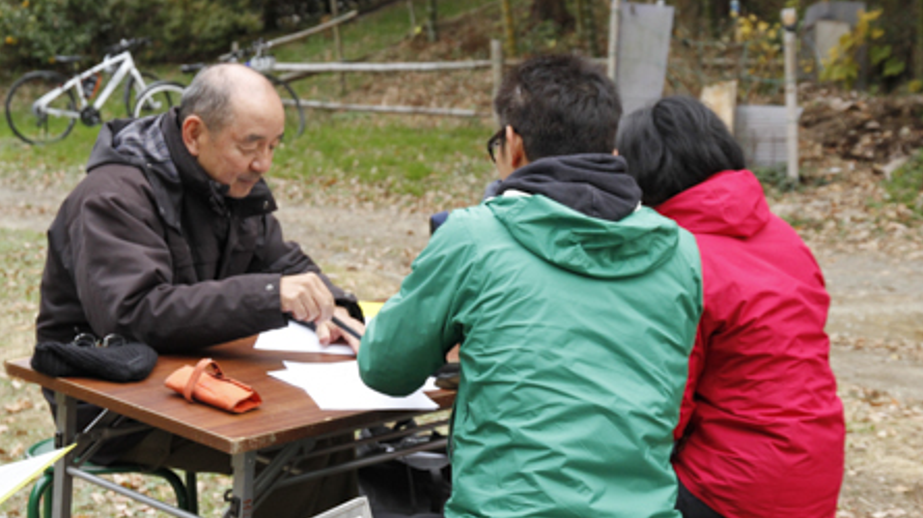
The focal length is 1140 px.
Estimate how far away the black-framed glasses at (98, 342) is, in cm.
258.8
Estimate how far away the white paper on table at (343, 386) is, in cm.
241.6
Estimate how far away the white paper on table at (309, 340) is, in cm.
277.9
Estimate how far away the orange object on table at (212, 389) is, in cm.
227.0
